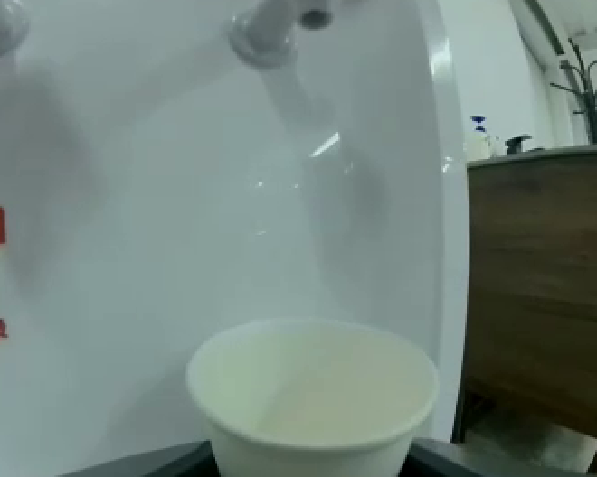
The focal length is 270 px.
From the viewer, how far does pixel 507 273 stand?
0.505m

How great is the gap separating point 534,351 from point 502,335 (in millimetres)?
84

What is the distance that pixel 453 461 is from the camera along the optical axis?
0.151ft

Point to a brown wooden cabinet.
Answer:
[572, 289]

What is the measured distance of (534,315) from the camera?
0.449 metres

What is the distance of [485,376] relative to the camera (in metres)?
0.537

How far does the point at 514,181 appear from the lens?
1.588ft

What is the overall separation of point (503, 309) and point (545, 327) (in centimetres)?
10.1

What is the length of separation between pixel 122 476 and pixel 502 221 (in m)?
0.676

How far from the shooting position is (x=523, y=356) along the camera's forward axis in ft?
1.507

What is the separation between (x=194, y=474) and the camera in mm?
52

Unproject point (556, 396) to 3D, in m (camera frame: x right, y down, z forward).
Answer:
(0.566, 0.302, 0.380)

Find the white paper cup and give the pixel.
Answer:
[310,438]

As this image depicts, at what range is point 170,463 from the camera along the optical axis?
50mm

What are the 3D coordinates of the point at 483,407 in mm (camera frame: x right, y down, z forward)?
(608, 512, 653)
